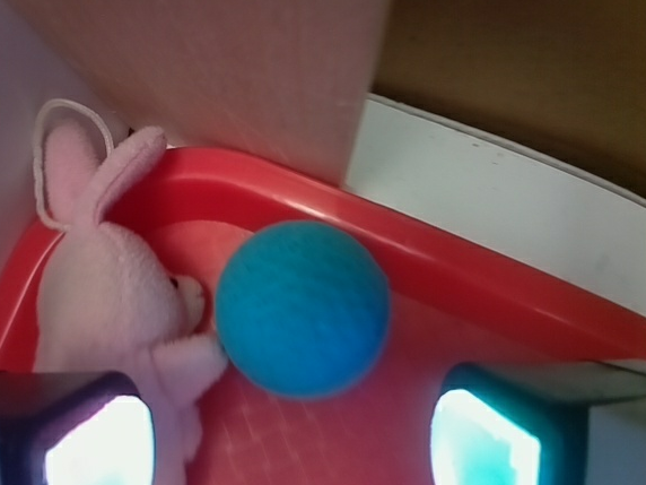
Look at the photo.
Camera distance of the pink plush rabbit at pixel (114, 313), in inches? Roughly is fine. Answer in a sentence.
The camera is separated from the pink plush rabbit at pixel (114, 313) by 3 inches.
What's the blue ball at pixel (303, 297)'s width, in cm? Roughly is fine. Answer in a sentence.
In reality, the blue ball at pixel (303, 297) is 4 centimetres wide.
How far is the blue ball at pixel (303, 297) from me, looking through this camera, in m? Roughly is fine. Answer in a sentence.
From where the picture was taken, the blue ball at pixel (303, 297) is about 0.08 metres away.
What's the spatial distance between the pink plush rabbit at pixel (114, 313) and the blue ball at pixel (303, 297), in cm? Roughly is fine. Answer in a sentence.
Between the pink plush rabbit at pixel (114, 313) and the blue ball at pixel (303, 297), the distance is 4 centimetres.
